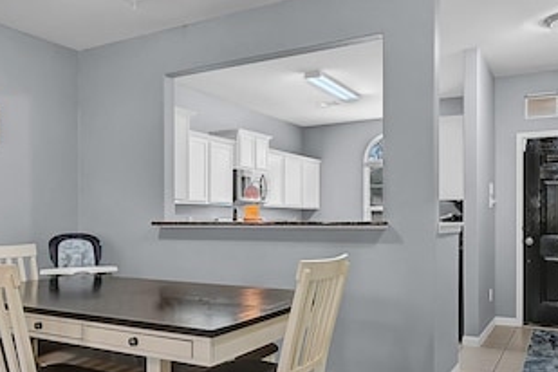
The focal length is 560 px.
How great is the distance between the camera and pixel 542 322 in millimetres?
5936

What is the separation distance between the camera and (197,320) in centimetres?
207

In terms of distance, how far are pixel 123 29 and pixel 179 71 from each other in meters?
0.57

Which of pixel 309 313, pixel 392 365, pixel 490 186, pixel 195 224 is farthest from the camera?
pixel 490 186

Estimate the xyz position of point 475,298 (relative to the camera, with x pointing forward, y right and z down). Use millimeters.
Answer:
(5125, 1779, 1039)

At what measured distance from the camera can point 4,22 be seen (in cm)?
437

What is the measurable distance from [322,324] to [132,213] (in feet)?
9.24

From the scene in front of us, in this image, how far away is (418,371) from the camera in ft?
11.3

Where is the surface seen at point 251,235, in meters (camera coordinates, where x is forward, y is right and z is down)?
(4.08, -0.20, 0.37)

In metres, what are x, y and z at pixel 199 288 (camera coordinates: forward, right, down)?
(2.99, -0.43, 0.56)

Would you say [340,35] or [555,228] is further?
[555,228]

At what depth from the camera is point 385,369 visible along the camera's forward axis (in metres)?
3.55

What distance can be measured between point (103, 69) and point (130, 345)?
3467mm

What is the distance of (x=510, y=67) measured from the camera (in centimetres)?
593

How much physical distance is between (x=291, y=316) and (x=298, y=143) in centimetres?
683

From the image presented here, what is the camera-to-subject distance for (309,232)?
12.6 ft

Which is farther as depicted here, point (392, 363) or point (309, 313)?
point (392, 363)

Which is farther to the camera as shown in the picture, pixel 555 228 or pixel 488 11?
pixel 555 228

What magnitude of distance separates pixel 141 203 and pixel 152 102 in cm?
84

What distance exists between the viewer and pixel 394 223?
11.7 feet

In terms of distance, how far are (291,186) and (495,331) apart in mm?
3318

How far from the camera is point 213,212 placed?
6.91 m

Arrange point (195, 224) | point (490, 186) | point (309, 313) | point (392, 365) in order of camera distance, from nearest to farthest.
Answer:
point (309, 313) → point (392, 365) → point (195, 224) → point (490, 186)
